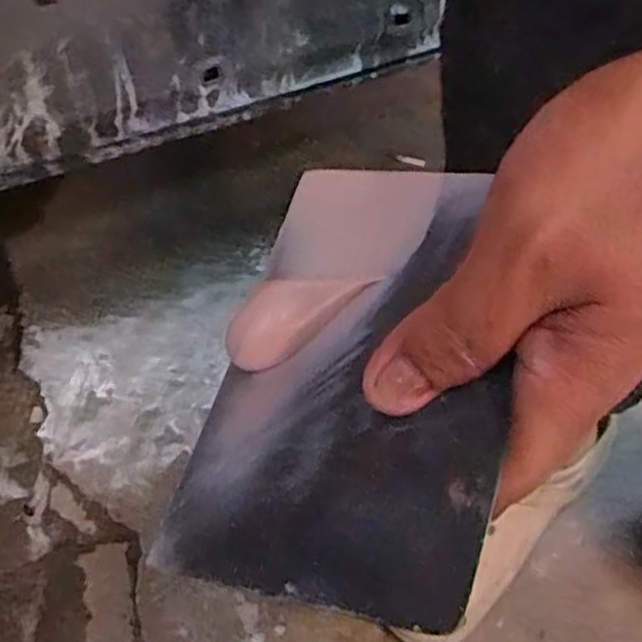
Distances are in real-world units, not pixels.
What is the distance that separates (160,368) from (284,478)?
1.909 feet

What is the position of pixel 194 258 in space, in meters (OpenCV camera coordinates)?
(-0.163, -0.081, 0.917)

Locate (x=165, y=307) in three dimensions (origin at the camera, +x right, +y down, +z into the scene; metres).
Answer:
(-0.184, -0.016, 0.838)

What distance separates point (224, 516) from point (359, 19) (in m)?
0.546

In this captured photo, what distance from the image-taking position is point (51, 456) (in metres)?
0.683

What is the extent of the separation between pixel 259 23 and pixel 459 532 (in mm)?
524

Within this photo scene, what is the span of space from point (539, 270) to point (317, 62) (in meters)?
0.533

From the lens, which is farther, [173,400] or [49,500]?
[173,400]

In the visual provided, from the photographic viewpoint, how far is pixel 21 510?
0.653m

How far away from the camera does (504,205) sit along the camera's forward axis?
0.542 feet

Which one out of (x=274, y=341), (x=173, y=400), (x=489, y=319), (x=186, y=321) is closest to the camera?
(x=489, y=319)

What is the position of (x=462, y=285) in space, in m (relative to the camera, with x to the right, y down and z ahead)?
(0.034, -0.008, 0.168)

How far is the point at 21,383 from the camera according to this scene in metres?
0.750

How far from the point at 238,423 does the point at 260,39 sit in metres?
0.470

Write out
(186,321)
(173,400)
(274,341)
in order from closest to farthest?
(274,341), (173,400), (186,321)

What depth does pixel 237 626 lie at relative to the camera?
559 mm

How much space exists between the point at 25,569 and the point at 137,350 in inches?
10.05

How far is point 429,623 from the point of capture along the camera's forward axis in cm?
16.3

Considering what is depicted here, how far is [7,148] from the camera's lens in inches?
21.53

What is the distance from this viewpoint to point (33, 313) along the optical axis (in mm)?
827

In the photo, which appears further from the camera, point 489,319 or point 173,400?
point 173,400

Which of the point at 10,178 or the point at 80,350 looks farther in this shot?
the point at 80,350

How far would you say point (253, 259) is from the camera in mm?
891
